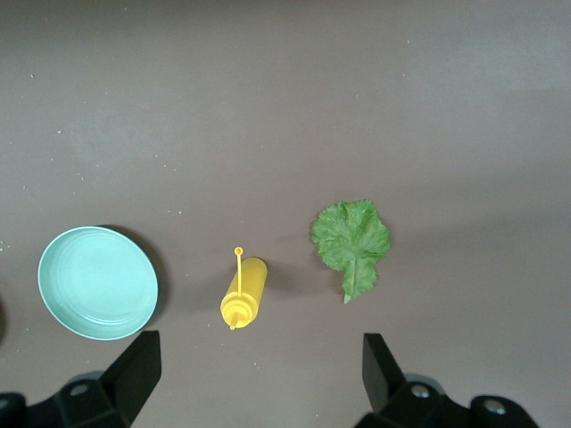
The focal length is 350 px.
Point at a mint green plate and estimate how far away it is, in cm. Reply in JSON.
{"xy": [98, 283], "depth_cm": 57.9}
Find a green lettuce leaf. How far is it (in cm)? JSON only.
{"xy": [350, 235], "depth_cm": 54.4}
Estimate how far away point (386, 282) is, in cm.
56.5
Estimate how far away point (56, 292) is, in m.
0.58
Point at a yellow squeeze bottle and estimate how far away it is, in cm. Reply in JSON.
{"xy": [241, 302], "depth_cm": 28.8}
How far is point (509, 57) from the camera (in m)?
0.49
